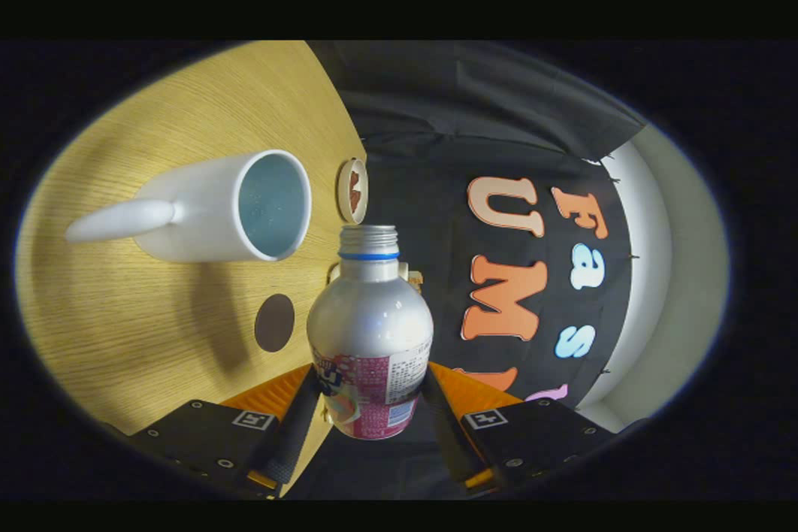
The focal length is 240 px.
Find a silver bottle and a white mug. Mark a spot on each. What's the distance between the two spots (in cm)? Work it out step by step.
Silver bottle: at (368, 322), depth ≈ 10.4 cm
White mug: at (223, 206), depth ≈ 9.2 cm
Offset across the image ≈ 8.8 cm
Depth offset = 10.4 - 9.2 = 1.2 cm
Straight-line distance = √(offset across the image² + depth offset²) = √(8.8² + 1.2²) = 8.9 cm
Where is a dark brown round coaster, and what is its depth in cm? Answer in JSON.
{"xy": [274, 322], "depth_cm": 32.2}
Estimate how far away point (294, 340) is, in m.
0.386
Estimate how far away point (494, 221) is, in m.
0.754
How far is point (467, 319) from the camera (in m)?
0.735
